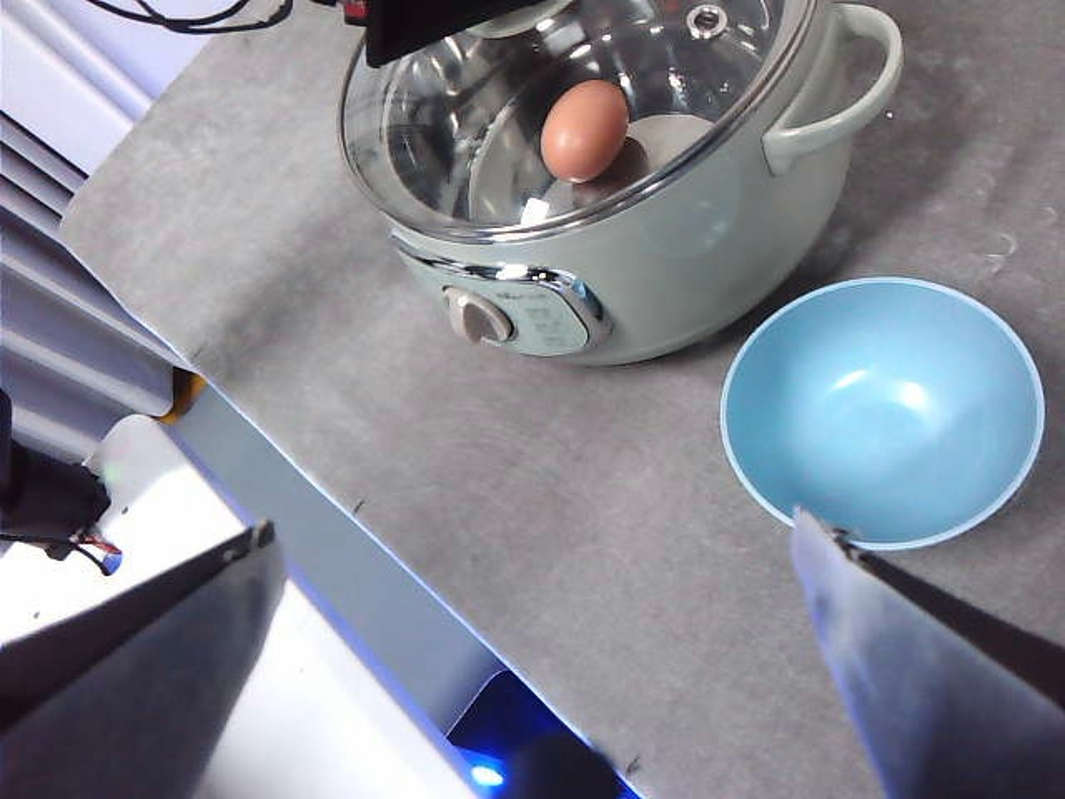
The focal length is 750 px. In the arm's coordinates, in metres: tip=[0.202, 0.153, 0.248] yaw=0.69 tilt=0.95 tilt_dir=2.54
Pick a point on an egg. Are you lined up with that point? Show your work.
Egg: pixel (584, 130)
Where the gripper would land if lowered vertically: (734, 719)
Gap right in the image ≈ -0.031 m
Gap up in the image ≈ 0.275 m
Image right, in the arm's axes = (cos(yaw), sin(yaw)) = (cos(0.69), sin(0.69)) = (0.771, 0.637)
Image up, in the arm's axes = (-sin(yaw), cos(yaw)) = (-0.637, 0.771)
Move = gap right × image right + gap up × image up = -0.031 × (0.771, 0.637) + 0.275 × (-0.637, 0.771) = (-0.199, 0.192) m
Target = tip + move = (0.202, 0.153) + (-0.199, 0.192) = (0.003, 0.345) m
Distance to move = √((-0.199)² + 0.192²) = 0.277 m
Lined up (within 0.02 m)? 0.277 ≥ 0.02, so no
